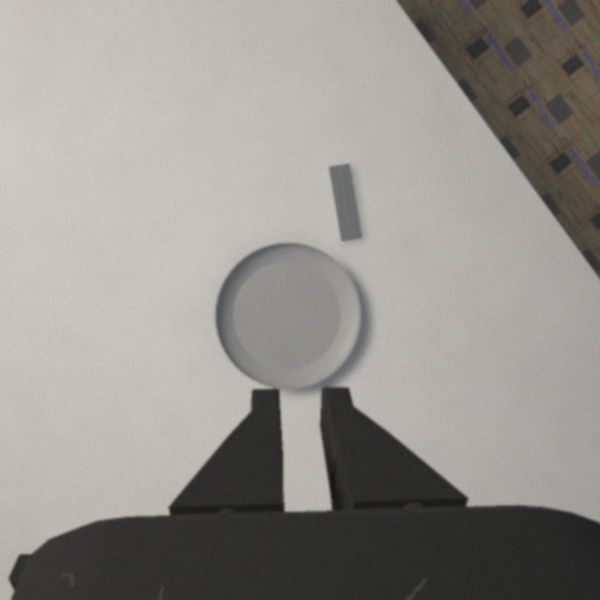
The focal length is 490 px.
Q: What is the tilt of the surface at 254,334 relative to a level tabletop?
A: 0°.
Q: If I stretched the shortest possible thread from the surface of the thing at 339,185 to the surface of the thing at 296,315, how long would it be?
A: 2 cm.
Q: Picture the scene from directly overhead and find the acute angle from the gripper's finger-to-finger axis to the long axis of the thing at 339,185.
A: 82°.
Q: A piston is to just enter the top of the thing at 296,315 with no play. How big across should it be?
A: 13 cm.
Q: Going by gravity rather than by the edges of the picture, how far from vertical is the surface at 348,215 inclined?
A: 90°.
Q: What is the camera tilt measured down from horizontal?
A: 83°.
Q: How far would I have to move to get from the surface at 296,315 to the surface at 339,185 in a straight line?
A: 13 cm.
